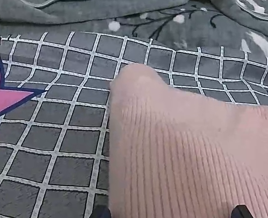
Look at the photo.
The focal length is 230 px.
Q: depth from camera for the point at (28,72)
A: The point at (28,72) sits about 0.315 metres away.
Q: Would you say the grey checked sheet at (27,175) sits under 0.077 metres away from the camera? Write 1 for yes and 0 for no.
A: 0
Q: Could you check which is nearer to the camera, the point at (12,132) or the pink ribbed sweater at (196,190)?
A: The pink ribbed sweater at (196,190) sits closer.
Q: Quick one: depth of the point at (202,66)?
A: I'd estimate 0.359 metres.
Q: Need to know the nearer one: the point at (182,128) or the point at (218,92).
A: That would be the point at (182,128).
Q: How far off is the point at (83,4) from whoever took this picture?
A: Around 0.356 metres.
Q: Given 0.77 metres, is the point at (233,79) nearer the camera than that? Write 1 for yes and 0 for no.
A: 1
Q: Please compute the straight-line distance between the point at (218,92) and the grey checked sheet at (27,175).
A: It comes to 0.274 metres.
